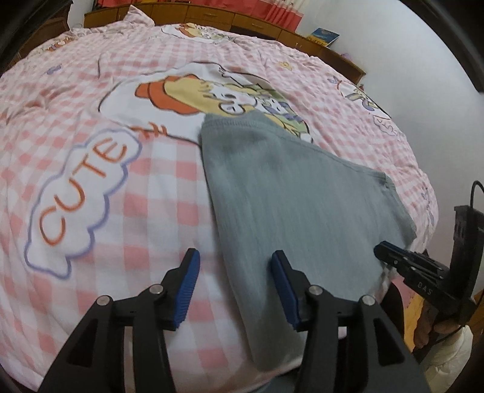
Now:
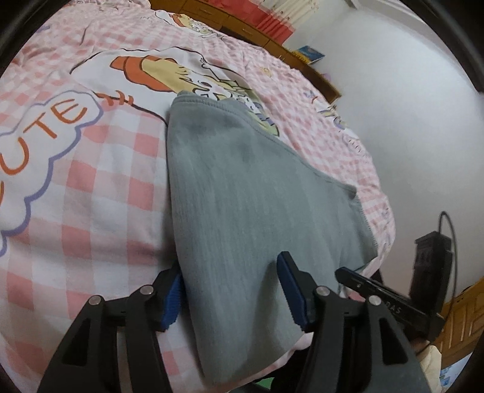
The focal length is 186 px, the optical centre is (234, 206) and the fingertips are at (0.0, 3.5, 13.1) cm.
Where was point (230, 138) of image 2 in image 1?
[258, 151]
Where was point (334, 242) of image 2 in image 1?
[370, 230]
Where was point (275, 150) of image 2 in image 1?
[301, 152]
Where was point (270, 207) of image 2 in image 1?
[301, 206]
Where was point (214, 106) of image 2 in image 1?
[239, 124]
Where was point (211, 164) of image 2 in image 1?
[244, 179]
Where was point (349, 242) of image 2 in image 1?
[387, 228]
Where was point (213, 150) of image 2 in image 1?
[244, 166]
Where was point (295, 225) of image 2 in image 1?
[326, 219]
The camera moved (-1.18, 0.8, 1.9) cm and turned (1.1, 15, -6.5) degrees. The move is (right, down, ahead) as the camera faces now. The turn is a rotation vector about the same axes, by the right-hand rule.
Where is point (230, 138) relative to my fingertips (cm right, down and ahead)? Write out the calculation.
Match in image 1: (258, 151)
Lens distortion: too large to triangulate
Depth by eye ~ 13.2 cm
Right of the camera ~ -0.3 cm
Down from the camera ~ -5.1 cm
From the fingertips = (right, down, depth) - fingertips = (-0.3, -5.1, 13.2) - (0.0, 3.5, 13.1) = (-0.3, -8.6, 0.1) cm
Between the fingers? no
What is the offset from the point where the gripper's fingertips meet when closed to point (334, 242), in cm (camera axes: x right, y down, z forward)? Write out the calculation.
Match in image 1: (370, 230)
Lens distortion: too large to triangulate
Depth by eye ~ 20.0 cm
Right of the camera ~ 12.1 cm
Down from the camera ~ 4.4 cm
From the fingertips = (right, down, depth) - fingertips = (12.1, 4.4, 20.0) - (0.0, 3.5, 13.1) = (12.1, 0.9, 6.9) cm
Between the fingers? no
